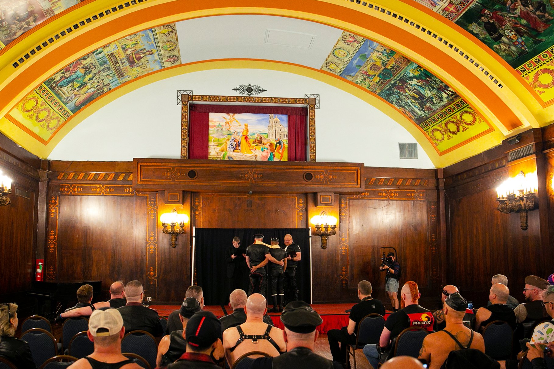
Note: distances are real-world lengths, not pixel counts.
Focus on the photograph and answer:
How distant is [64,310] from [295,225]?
5.63 metres

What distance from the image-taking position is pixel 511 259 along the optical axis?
9.41 meters

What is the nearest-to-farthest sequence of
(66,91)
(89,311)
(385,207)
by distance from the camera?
(89,311) < (66,91) < (385,207)

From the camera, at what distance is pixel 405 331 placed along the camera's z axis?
4377 mm

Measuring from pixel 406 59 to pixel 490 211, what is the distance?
3832 mm

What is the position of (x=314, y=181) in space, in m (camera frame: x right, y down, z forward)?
(0.93, -0.08, 11.50)

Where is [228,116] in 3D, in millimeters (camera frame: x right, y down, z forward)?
(-1255, -1759, 11951)

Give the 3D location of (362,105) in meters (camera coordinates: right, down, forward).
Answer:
(2.28, -2.13, 12.38)

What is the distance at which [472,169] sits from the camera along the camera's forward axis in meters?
10.9

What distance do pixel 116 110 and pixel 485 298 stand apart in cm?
978

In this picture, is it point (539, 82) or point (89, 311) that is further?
point (539, 82)

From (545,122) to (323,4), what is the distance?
4.67 meters

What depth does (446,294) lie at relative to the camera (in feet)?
20.2

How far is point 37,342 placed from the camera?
4372 mm

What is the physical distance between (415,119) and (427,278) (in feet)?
13.6

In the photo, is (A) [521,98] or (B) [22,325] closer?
(B) [22,325]

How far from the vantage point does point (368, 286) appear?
5.68 m

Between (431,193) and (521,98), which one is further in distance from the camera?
(431,193)

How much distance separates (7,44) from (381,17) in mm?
6578

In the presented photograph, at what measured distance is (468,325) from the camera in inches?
218

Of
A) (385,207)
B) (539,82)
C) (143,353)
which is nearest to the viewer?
(143,353)

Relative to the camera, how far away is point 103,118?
11603 mm

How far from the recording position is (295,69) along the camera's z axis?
1211 cm
